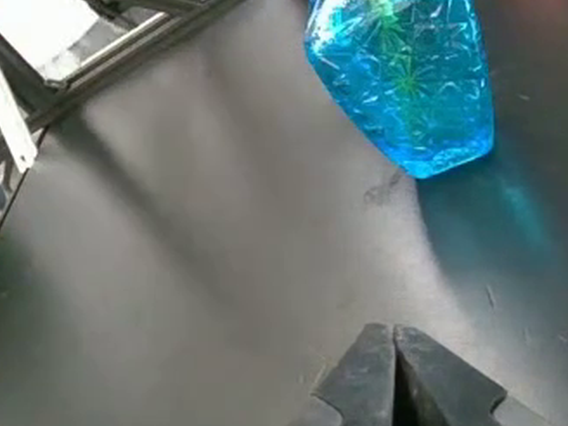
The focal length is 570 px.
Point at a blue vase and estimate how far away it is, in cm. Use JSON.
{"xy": [395, 52], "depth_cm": 22.0}
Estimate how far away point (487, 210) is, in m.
0.252
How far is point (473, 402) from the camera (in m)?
0.072
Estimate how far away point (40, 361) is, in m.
0.340
